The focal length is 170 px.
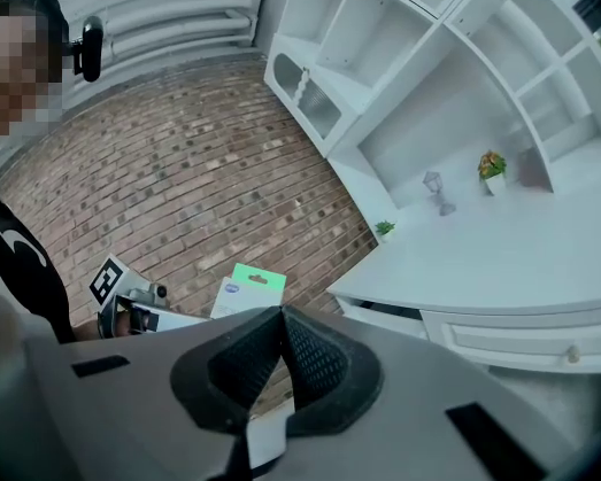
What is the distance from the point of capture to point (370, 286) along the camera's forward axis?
0.527 m

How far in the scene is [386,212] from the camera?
872 mm

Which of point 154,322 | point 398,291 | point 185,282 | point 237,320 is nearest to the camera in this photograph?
point 237,320

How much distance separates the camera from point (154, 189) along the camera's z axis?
0.605 meters

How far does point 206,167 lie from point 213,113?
1.254 feet

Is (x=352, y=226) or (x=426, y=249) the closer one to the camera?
(x=426, y=249)

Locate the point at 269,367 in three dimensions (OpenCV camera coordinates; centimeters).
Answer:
(-1.7, 7.7, 9.3)

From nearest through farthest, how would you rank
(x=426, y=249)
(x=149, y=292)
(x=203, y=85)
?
(x=149, y=292)
(x=426, y=249)
(x=203, y=85)

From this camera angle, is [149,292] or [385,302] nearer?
[149,292]

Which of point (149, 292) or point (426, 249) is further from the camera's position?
point (426, 249)

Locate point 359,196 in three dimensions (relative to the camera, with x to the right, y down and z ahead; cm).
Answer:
(29.0, -20.9, 82.2)

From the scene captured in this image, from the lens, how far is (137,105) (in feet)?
1.923

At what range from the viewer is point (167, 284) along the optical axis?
1.912 ft

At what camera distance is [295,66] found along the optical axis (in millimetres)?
580

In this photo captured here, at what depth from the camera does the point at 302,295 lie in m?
0.785

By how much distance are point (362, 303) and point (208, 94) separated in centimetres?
143.0

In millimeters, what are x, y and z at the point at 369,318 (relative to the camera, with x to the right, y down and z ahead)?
(258, 292, 616)

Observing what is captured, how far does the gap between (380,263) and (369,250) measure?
34.0cm

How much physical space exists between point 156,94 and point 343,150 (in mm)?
1206

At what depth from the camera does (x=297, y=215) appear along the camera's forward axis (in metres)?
0.840

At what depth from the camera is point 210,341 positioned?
0.205ft

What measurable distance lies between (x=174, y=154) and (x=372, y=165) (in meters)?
1.067

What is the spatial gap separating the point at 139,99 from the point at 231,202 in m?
0.967
